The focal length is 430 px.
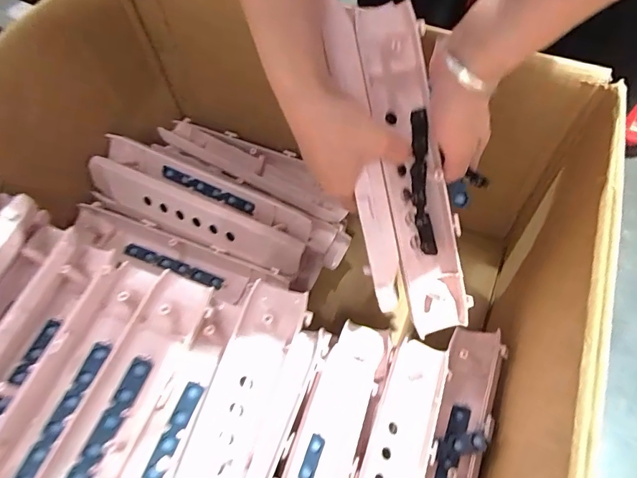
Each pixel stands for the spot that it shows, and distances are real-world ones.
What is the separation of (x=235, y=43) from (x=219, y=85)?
0.249 ft

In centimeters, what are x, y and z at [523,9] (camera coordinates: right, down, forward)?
(13.0, -14.5, 27.5)

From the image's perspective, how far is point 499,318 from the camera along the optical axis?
474 millimetres

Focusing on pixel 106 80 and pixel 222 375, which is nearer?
pixel 222 375

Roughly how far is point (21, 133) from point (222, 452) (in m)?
0.370

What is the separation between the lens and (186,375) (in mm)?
377

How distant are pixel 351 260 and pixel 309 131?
0.292m

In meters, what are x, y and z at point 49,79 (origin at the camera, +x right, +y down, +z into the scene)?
(-0.276, -0.163, 0.469)

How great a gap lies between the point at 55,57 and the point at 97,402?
353mm

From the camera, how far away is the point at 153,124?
2.009 ft

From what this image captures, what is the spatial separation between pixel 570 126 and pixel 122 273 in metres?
0.450

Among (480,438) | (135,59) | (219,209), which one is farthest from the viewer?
(135,59)

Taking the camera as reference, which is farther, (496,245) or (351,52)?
(496,245)

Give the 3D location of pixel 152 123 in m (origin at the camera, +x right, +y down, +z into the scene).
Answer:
(-0.225, -0.156, 0.610)

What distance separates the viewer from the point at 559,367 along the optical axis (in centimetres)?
28.2

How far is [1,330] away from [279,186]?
1.200ft

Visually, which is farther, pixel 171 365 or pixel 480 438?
pixel 171 365

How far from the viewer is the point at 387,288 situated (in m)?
0.367

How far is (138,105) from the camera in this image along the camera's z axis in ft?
1.917

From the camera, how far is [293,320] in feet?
1.241

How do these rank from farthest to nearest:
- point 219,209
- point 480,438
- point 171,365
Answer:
point 219,209 → point 171,365 → point 480,438

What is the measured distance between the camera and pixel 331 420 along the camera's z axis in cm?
37.3

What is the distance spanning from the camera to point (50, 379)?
0.367 metres
